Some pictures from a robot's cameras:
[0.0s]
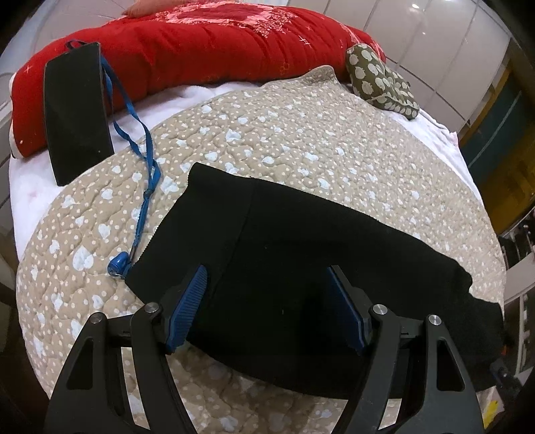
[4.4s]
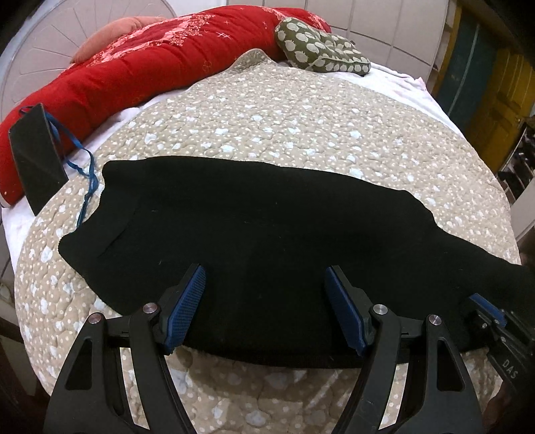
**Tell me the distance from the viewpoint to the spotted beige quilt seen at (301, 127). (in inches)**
The camera is 10.2 inches from the spotted beige quilt seen at (301, 127).

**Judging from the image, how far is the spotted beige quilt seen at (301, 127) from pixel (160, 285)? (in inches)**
About 9.9 inches.

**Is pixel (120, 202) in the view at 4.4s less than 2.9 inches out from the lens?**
Nope.

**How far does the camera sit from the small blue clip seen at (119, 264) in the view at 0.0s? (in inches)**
Depth: 4.0 inches.

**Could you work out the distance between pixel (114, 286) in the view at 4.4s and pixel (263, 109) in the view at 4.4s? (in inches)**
My estimate is 11.7 inches.

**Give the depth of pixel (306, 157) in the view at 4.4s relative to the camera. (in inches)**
Approximately 8.5 inches.

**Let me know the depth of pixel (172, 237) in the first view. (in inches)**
About 5.1 inches.

